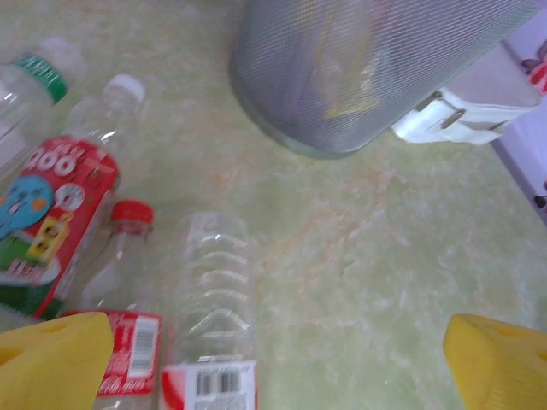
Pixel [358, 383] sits 0.308 m from the camera.
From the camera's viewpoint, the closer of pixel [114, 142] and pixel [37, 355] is pixel [37, 355].
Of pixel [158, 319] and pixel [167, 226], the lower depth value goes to pixel [158, 319].
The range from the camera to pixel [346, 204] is 0.396 m.
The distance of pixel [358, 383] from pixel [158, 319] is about 0.200 m.
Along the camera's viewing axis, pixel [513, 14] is 0.220 m out.
